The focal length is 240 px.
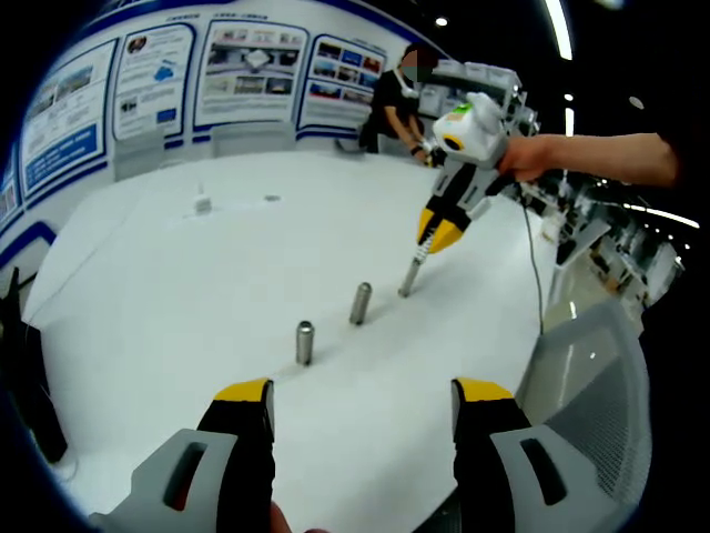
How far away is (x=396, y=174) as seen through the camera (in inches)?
37.99

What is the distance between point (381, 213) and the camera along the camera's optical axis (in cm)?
55.9

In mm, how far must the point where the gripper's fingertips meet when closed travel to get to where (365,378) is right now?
117

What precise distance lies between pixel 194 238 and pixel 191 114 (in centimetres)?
184.8

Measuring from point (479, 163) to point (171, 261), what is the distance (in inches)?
17.74

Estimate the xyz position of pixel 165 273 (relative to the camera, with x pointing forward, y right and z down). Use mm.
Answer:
(261, -284, 2)

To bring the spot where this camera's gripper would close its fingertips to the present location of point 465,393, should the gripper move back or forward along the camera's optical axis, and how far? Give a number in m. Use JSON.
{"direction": "back", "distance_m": 0.032}

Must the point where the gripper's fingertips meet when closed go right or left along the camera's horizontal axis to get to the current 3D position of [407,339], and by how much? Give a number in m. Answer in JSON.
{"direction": "right", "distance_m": 0.055}

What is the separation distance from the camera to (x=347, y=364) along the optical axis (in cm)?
23.1

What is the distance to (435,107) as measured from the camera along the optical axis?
2112mm

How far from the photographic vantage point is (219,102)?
4.318ft

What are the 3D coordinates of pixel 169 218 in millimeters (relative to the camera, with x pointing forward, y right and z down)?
(373, -405, -115)

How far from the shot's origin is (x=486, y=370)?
0.249 metres

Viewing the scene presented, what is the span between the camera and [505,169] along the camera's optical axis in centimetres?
22.6

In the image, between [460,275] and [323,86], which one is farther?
[323,86]

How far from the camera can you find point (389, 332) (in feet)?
0.906

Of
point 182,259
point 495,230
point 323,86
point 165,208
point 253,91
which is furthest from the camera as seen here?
point 323,86

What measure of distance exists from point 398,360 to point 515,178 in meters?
0.282

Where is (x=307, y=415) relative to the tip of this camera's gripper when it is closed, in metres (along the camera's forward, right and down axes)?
(0.063, -0.049, 0.069)

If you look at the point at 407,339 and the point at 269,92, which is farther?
the point at 269,92

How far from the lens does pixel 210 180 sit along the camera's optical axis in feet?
1.871

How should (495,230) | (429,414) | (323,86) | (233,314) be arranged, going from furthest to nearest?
(323,86) > (495,230) > (233,314) > (429,414)

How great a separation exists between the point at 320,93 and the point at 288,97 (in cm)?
33.8

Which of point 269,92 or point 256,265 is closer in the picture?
point 256,265

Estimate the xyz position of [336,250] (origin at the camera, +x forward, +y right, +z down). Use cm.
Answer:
(39.2, -3.7, -3.6)

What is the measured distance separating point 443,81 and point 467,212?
2956 mm

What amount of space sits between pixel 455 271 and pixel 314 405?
0.342 metres
